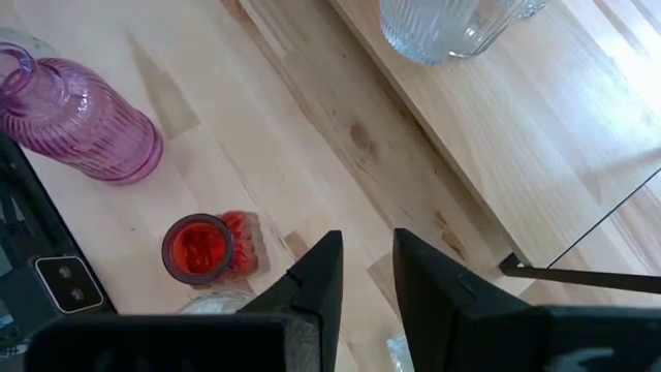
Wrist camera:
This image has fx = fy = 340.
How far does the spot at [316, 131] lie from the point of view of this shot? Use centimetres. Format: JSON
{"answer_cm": 31.4}
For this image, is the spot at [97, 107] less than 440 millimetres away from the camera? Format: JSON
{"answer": true}
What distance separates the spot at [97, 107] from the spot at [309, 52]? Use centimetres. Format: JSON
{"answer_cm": 19.2}
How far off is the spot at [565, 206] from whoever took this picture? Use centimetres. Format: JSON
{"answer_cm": 28.2}
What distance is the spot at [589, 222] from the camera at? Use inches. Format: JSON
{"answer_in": 11.1}
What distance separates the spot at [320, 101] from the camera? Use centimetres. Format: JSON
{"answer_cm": 32.0}
